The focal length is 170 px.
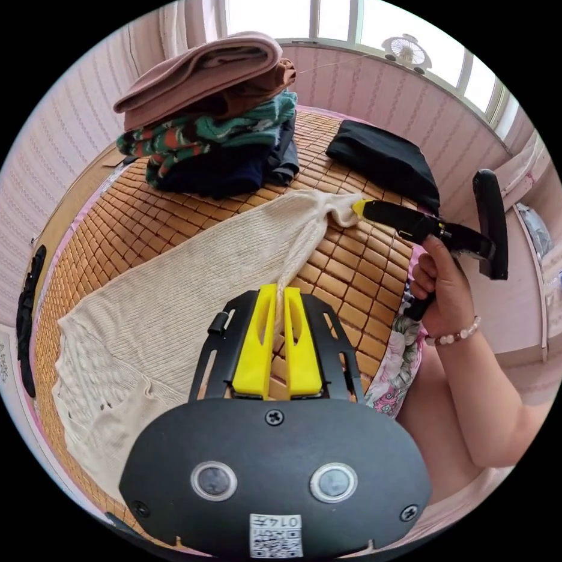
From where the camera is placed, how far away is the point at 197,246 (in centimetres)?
23.7

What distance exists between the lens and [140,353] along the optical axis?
0.180 meters

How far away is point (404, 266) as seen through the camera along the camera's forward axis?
227 mm

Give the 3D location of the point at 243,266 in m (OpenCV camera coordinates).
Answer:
(-0.051, -0.020, 0.227)

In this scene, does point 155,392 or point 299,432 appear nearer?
point 299,432

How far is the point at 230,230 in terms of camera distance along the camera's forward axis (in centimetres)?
24.1

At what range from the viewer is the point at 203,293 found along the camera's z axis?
0.704ft

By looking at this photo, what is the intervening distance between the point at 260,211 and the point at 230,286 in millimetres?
124

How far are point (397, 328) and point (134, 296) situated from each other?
15.93 inches

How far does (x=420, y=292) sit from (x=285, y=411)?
21.8 cm

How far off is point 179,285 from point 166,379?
0.133 metres

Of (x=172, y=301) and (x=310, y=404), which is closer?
(x=310, y=404)

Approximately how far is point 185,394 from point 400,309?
31.7 centimetres

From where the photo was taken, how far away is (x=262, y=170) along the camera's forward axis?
0.293 meters

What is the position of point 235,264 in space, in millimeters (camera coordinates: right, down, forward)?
(-63, -23, 227)

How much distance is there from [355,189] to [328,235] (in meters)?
0.140

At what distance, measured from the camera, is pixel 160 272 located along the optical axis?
0.228 m

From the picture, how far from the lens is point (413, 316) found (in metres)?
0.180

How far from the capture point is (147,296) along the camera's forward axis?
8.47 inches

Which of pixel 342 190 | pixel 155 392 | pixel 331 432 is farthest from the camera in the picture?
pixel 342 190

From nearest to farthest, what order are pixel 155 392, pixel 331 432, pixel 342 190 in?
pixel 331 432 < pixel 155 392 < pixel 342 190

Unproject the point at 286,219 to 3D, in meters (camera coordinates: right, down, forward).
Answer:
(0.009, -0.092, 0.244)

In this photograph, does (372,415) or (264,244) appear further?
(264,244)
